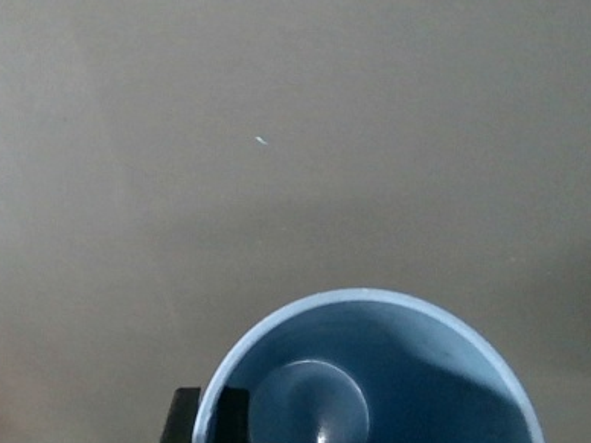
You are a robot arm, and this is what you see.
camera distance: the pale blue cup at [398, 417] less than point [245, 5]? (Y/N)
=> Y
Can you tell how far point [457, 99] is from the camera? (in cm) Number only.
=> 33.6
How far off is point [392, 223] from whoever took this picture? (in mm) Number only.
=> 380
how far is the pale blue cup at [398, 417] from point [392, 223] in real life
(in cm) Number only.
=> 20.1
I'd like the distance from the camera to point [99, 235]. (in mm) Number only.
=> 512
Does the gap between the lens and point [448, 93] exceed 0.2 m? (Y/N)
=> Y
